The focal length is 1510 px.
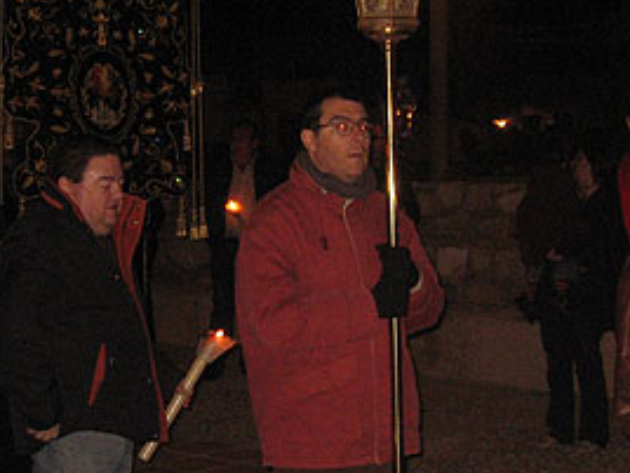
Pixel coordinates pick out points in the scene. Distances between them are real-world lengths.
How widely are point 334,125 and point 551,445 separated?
5665 millimetres

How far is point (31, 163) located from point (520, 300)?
3.62 meters

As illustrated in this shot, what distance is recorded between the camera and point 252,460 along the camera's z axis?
978 cm

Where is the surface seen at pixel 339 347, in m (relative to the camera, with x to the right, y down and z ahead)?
(0.08, 0.35, 4.82)

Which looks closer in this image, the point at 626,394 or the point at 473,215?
the point at 626,394

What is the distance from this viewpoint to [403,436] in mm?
4543

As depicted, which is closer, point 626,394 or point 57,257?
point 626,394

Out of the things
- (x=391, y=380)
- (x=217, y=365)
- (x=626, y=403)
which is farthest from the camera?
(x=217, y=365)

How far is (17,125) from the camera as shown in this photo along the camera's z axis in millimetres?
10935

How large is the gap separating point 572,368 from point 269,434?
5481mm

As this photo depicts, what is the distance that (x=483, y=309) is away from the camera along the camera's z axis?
13420 mm

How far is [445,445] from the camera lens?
10140 millimetres

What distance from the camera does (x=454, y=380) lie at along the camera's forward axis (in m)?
13.0

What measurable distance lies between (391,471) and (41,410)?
1.19 m

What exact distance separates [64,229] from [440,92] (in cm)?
1026

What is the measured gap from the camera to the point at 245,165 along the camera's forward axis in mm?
12363

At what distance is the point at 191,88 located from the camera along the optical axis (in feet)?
38.8

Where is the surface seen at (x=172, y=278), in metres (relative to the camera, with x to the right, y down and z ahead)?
(-1.50, 0.45, 16.09)

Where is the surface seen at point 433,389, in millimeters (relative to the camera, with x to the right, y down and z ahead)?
(987, 1267, 12579)

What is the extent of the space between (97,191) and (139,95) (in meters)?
6.30

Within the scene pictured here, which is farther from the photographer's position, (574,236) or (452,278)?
(452,278)

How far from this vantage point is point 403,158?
1144cm

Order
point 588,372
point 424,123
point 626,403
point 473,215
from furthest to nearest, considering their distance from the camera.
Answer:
1. point 424,123
2. point 473,215
3. point 588,372
4. point 626,403
